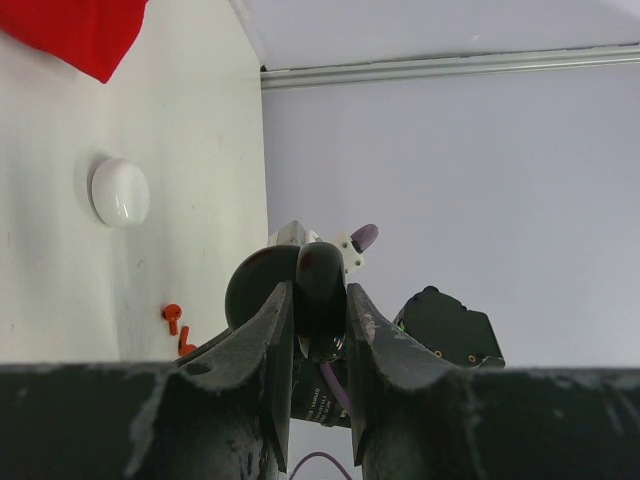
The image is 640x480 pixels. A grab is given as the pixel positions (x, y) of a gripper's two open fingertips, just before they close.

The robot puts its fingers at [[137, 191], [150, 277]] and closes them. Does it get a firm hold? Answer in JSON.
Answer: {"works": false, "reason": "slips"}

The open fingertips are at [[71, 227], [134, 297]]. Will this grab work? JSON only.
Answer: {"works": false, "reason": "misses"}

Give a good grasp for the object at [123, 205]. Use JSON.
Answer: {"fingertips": [[106, 142], [119, 243]]}

